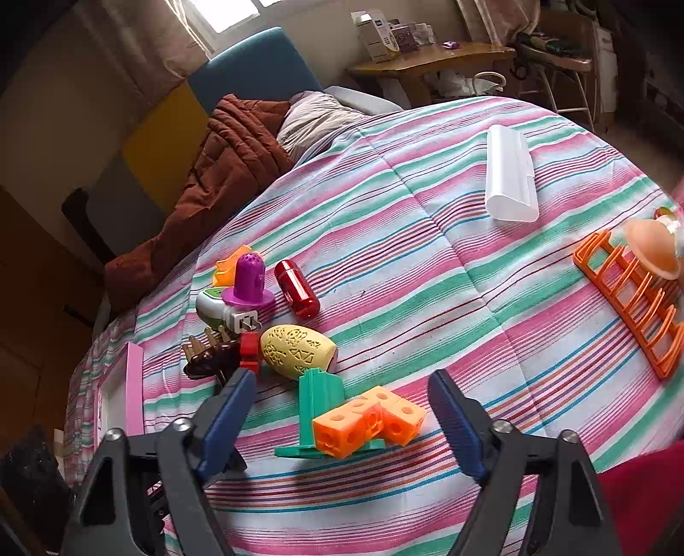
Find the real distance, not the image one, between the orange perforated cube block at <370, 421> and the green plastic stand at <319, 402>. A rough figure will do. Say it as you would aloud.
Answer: Four centimetres.
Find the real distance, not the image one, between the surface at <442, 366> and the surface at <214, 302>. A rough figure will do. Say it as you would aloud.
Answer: Twenty-one centimetres.
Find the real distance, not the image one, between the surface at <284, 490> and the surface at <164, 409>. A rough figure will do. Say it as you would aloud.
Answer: Twenty centimetres.
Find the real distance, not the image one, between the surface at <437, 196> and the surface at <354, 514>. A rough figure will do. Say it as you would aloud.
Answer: Twenty-nine centimetres.
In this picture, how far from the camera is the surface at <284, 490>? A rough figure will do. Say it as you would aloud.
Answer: Sixteen centimetres.
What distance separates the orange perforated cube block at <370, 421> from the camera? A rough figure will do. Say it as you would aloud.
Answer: Thirteen centimetres.
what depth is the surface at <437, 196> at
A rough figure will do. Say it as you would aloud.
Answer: Twenty-five centimetres.
